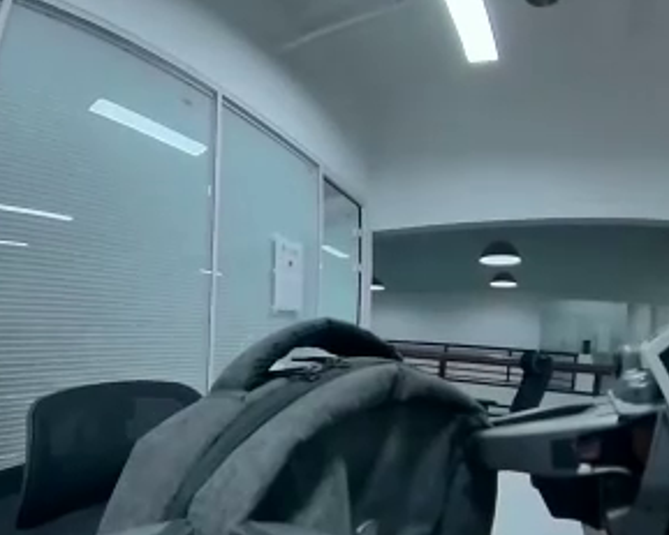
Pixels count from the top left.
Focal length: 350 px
**Estimate the camera's range to pixel column 357, row 160.
a) 8.02 m
b) 3.75 m**
b) 3.75 m

**distance from pixel column 40, row 517 to pixel column 114, row 163?
a) 2.62 m
b) 5.07 m
c) 1.35 m
d) 0.70 m**
c) 1.35 m

**Estimate the distance between the camera and pixel column 397, row 311.
a) 6.33 m
b) 9.31 m
c) 4.30 m**
c) 4.30 m

**What is the depth value of pixel column 114, row 163?
a) 2.10 m
b) 1.23 m
c) 3.57 m
d) 6.07 m**
b) 1.23 m

**If you stretched a string from pixel column 397, row 311 straight to pixel column 325, row 52, how long would it be?
a) 2.81 m
b) 12.75 m
c) 27.17 m
d) 5.98 m**
a) 2.81 m

**Pixel column 325, row 52 vs pixel column 21, row 47, which is nearer the lens?
a) pixel column 21, row 47
b) pixel column 325, row 52**
a) pixel column 21, row 47

